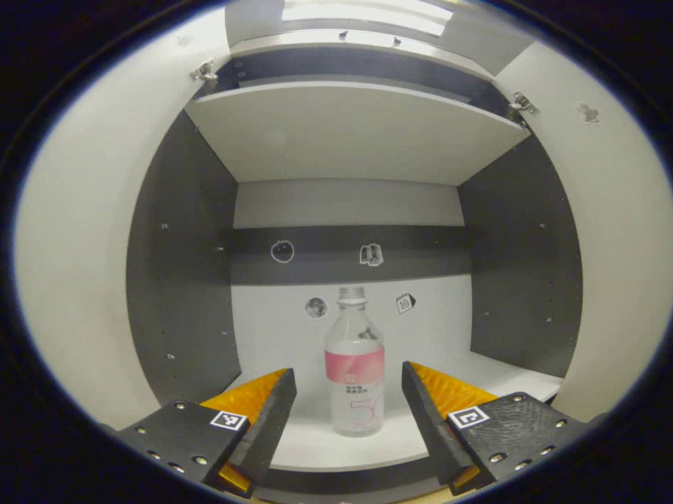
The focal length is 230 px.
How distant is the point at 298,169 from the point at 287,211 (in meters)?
0.102

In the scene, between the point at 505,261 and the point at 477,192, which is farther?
the point at 477,192

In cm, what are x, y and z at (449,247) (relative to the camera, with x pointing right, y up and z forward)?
(25.4, 1.2, 46.3)

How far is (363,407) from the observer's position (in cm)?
18.1

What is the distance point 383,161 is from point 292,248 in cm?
26.1

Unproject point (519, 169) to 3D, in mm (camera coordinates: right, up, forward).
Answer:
(324, 169, 274)

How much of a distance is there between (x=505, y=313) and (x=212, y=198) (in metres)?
0.577

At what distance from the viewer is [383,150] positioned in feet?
1.162

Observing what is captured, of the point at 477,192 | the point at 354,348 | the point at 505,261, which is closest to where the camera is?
the point at 354,348

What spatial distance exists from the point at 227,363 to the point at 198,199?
30.6 cm

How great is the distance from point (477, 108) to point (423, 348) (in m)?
0.526

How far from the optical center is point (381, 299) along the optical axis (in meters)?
0.429

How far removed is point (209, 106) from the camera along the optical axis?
204 millimetres

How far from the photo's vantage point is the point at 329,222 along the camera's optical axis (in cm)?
44.6

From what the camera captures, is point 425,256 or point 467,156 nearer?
point 467,156

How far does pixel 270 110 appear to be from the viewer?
0.786 feet

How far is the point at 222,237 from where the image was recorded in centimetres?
36.1

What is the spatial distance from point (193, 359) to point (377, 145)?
1.497ft

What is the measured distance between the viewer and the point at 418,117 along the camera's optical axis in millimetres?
255

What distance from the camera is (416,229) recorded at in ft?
1.511

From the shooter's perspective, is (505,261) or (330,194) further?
(330,194)

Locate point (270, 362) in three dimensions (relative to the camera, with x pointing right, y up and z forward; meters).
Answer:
(-0.133, -0.248, 0.383)

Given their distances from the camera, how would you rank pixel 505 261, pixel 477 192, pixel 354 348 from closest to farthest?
pixel 354 348, pixel 505 261, pixel 477 192
